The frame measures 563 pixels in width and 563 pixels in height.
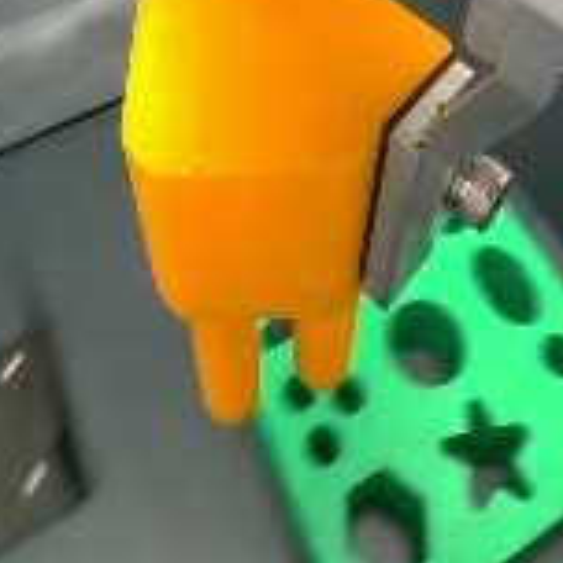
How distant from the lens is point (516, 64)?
0.097m

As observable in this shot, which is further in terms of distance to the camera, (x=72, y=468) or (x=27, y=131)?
(x=27, y=131)

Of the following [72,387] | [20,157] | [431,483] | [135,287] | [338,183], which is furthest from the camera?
[20,157]

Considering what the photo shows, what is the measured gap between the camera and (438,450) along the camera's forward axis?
1.199 ft

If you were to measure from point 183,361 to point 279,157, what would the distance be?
0.350m

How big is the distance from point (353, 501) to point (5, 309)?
304mm

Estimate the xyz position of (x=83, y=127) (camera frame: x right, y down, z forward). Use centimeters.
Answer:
(-19.6, -11.4, 56.2)

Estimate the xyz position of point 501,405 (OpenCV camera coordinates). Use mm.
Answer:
(142, 60, 379)

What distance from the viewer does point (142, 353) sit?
45.1 cm

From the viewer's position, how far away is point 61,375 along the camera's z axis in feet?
1.450

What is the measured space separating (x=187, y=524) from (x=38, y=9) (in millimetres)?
387

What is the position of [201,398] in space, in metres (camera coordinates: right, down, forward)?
(-0.060, 0.066, 0.435)

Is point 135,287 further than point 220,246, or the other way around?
point 135,287

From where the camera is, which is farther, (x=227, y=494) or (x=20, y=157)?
(x=20, y=157)

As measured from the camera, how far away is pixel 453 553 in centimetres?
33.8

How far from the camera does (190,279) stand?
138mm

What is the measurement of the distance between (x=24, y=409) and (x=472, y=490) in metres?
0.325

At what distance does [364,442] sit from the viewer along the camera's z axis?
367 mm

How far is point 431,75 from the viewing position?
0.403ft

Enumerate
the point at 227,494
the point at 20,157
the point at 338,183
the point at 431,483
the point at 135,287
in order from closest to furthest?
the point at 338,183 < the point at 431,483 < the point at 227,494 < the point at 135,287 < the point at 20,157

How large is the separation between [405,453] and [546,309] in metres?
0.136

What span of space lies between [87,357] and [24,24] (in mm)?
260

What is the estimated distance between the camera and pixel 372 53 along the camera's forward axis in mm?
125
